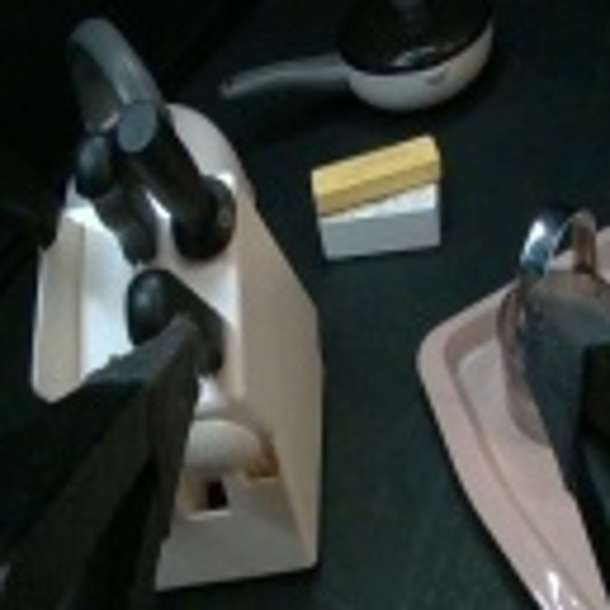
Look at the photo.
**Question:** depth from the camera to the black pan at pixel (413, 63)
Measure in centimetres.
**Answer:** Looks like 55.1 centimetres.

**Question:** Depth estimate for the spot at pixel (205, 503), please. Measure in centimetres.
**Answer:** Looks like 35.4 centimetres.

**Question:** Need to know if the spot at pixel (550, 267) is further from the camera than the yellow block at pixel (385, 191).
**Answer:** no

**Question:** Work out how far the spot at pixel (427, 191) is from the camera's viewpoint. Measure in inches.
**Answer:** Depth: 18.7 inches.

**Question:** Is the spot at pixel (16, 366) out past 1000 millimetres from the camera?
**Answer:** no

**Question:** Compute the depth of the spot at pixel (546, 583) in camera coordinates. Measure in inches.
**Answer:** Estimated at 12.4 inches.

